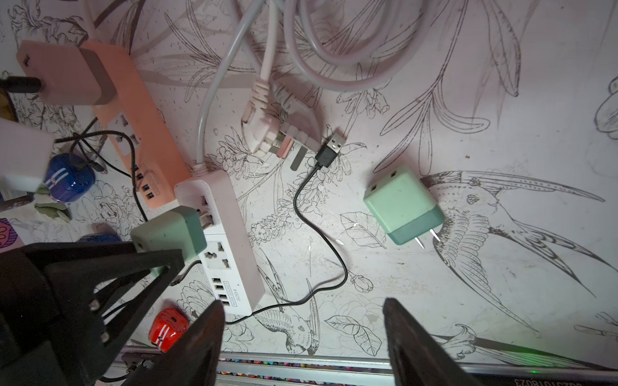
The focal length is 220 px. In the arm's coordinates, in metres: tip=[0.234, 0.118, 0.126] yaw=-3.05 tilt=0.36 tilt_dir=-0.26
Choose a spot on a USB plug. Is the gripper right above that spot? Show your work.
USB plug: at (331, 147)
Going straight down, the gripper lands at: (348, 204)
Gap right in the image ≈ -0.019 m
Gap up in the image ≈ 0.049 m
Image right, in the arm's axes = (cos(yaw), sin(yaw)) = (cos(-3.05), sin(-3.05)) = (-0.996, -0.091)
Image up, in the arm's axes = (-sin(yaw), cos(yaw)) = (0.091, -0.996)
Move = gap right × image right + gap up × image up = -0.019 × (-0.996, -0.091) + 0.049 × (0.091, -0.996) = (0.023, -0.047) m
New position = tip + move = (0.234, 0.118) + (0.023, -0.047) = (0.257, 0.071) m
Distance to move = √(0.023² + (-0.047)²) = 0.052 m
Lined up (within 0.02 m)? 0.052 ≥ 0.02, so no
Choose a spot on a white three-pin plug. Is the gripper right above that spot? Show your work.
White three-pin plug: at (257, 127)
Going straight down, the gripper lands at: (348, 204)
Gap right in the image ≈ -0.071 m
Gap up in the image ≈ 0.065 m
Image right, in the arm's axes = (cos(yaw), sin(yaw)) = (cos(-3.05), sin(-3.05)) = (-0.996, -0.091)
Image up, in the arm's axes = (-sin(yaw), cos(yaw)) = (0.091, -0.996)
Move = gap right × image right + gap up × image up = -0.071 × (-0.996, -0.091) + 0.065 × (0.091, -0.996) = (0.077, -0.058) m
New position = tip + move = (0.234, 0.118) + (0.077, -0.058) = (0.311, 0.060) m
Distance to move = √(0.077² + (-0.058)²) = 0.096 m
Lined up (within 0.02 m)? 0.096 ≥ 0.02, so no
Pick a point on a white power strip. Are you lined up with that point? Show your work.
White power strip: at (230, 240)
Going straight down, the gripper lands at: (348, 204)
Gap right in the image ≈ -0.120 m
Gap up in the image ≈ -0.047 m
Image right, in the arm's axes = (cos(yaw), sin(yaw)) = (cos(-3.05), sin(-3.05)) = (-0.996, -0.091)
Image up, in the arm's axes = (-sin(yaw), cos(yaw)) = (0.091, -0.996)
Move = gap right × image right + gap up × image up = -0.120 × (-0.996, -0.091) + (-0.047) × (0.091, -0.996) = (0.115, 0.058) m
New position = tip + move = (0.234, 0.118) + (0.115, 0.058) = (0.349, 0.176) m
Distance to move = √(0.115² + 0.058²) = 0.129 m
Lined up (within 0.02 m)? 0.129 ≥ 0.02, so no
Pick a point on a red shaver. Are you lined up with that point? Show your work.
Red shaver: at (167, 328)
Going straight down, the gripper lands at: (348, 204)
Gap right in the image ≈ -0.257 m
Gap up in the image ≈ -0.220 m
Image right, in the arm's axes = (cos(yaw), sin(yaw)) = (cos(-3.05), sin(-3.05)) = (-0.996, -0.091)
Image up, in the arm's axes = (-sin(yaw), cos(yaw)) = (0.091, -0.996)
Move = gap right × image right + gap up × image up = -0.257 × (-0.996, -0.091) + (-0.220) × (0.091, -0.996) = (0.236, 0.243) m
New position = tip + move = (0.234, 0.118) + (0.236, 0.243) = (0.470, 0.361) m
Distance to move = √(0.236² + 0.243²) = 0.339 m
Lined up (within 0.02 m)? 0.339 ≥ 0.02, so no
